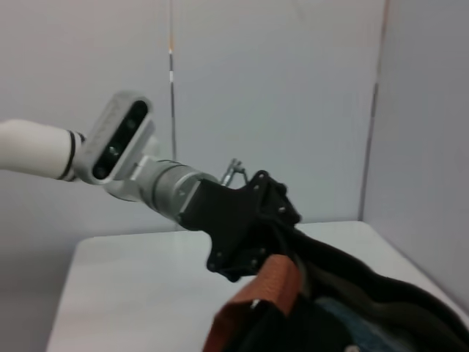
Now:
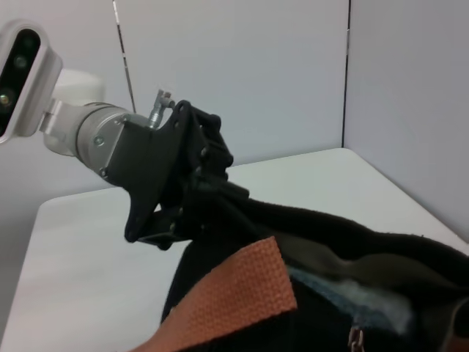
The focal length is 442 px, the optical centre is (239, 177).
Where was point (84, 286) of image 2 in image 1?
[118, 320]
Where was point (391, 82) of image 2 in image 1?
[410, 166]
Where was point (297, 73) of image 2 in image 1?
[324, 149]
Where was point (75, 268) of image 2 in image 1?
[109, 303]
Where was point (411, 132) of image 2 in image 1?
[426, 213]
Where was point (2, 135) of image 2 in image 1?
[106, 177]
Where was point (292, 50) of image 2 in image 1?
[322, 128]
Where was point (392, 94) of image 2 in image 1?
[410, 177]
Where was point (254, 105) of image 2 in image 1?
[283, 173]
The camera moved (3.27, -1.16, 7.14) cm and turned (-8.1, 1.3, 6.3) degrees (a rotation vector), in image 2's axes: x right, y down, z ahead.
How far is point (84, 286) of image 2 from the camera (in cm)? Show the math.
Same point in image 1: (118, 320)
Lens distortion: small
Corrected for the turn = (118, 320) rotated by (8.1, -1.3, -6.3) degrees = (124, 267)
Parallax in x = 124 - 84 = 40 px
Pixels from centre = 124 - 239 = -115 px
Depth = (focal length × move right - pixels from centre × move ahead) / parallax = (442 × 3.27 - (-115) × 7.14) / 40 = (1445.34 - (-821.1)) / 40 = 2266.44 / 40 = 56.7 cm
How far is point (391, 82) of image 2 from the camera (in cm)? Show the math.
Same point in image 1: (410, 166)
Lens distortion: small
Corrected for the turn = (410, 166) rotated by (8.1, -1.3, -6.3) degrees = (396, 85)
Parallax in x = 396 - 391 = 5 px, too small to triangulate
Depth by eye ≈ 71.0 cm
